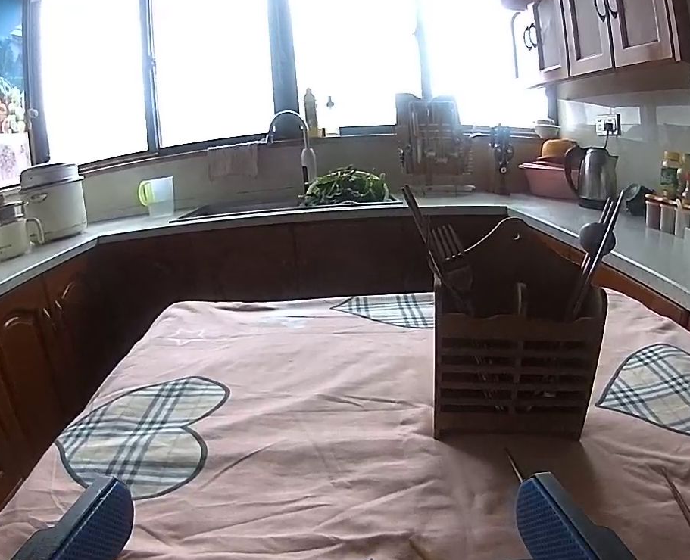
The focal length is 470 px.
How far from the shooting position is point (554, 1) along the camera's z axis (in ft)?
4.59

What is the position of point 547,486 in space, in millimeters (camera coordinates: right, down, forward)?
(48, 46, 94)

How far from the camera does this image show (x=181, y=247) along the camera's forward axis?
1.53 meters

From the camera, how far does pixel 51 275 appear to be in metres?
1.23

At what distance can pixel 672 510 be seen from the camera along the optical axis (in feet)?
0.87

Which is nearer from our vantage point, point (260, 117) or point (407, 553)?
point (407, 553)

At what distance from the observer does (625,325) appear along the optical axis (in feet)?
2.00

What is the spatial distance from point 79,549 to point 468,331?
33.7 cm

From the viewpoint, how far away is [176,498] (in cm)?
32.6

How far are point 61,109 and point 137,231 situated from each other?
119.9 centimetres

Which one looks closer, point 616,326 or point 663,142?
point 616,326

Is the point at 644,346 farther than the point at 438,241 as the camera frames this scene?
Yes

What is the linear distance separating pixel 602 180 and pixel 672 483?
1465 millimetres

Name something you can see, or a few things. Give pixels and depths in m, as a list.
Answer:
- table [267,454]: 0.383 m
- wooden slatted utensil holder [517,371]: 0.373 m

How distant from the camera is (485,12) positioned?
2.02 metres

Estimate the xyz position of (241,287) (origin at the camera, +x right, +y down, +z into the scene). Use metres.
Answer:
(-0.351, 0.023, 1.564)

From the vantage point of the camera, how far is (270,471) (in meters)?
0.36

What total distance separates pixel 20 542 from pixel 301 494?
0.23m
